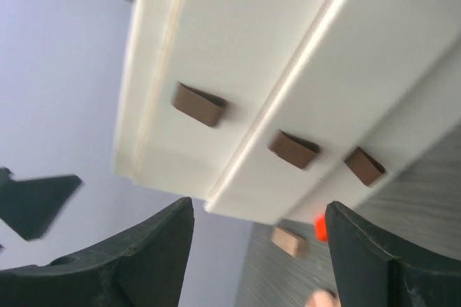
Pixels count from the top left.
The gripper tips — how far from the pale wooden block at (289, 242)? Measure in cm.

28

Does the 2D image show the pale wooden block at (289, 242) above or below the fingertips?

below

